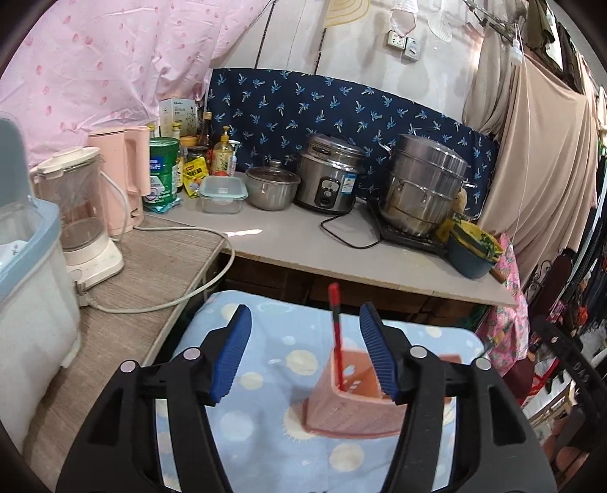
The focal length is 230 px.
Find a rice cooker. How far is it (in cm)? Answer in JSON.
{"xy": [329, 167], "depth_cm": 73.6}
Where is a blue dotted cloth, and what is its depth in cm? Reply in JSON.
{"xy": [272, 368], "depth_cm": 33.8}
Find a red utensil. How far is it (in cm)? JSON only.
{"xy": [338, 332], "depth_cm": 22.0}
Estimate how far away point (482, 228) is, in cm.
92.7
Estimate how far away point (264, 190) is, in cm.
72.0
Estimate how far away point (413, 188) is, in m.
0.664
